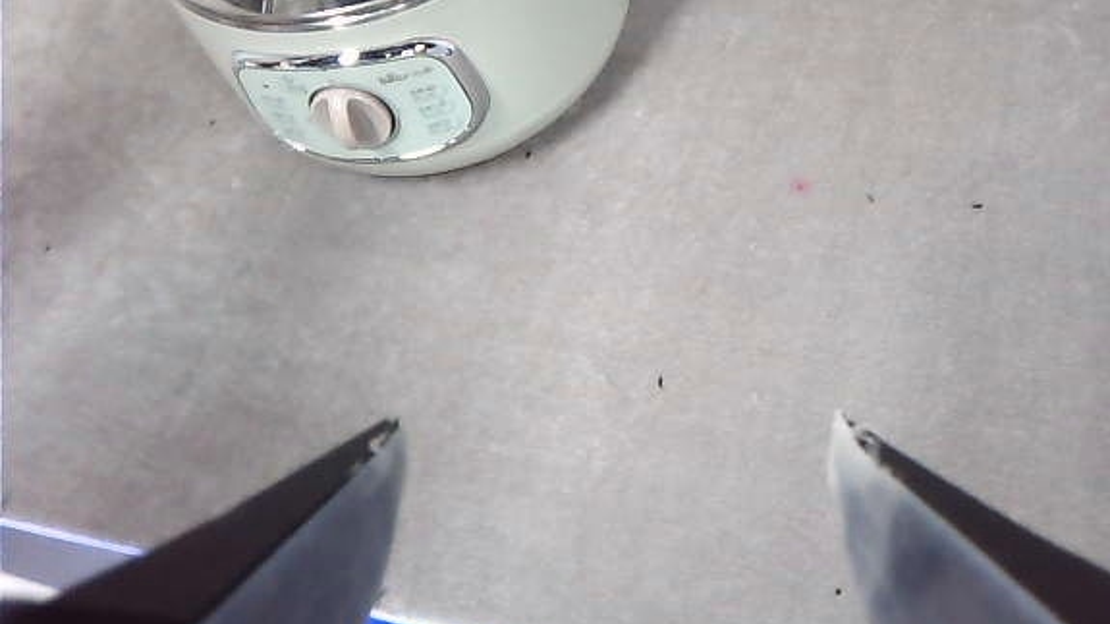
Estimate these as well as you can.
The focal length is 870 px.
Is the knob at pixel 354,116's width bigger than 2.5 cm?
Answer: Yep
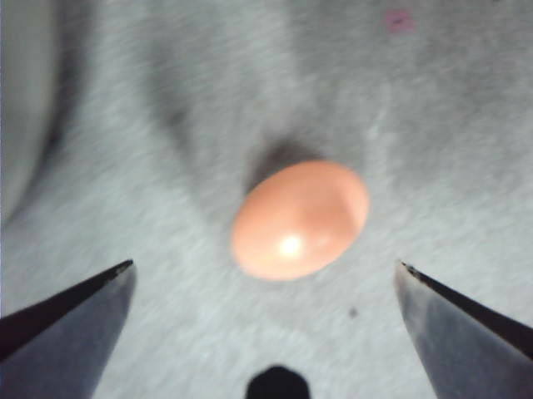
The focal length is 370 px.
Is the egg's width bigger than 2 cm?
Answer: Yep
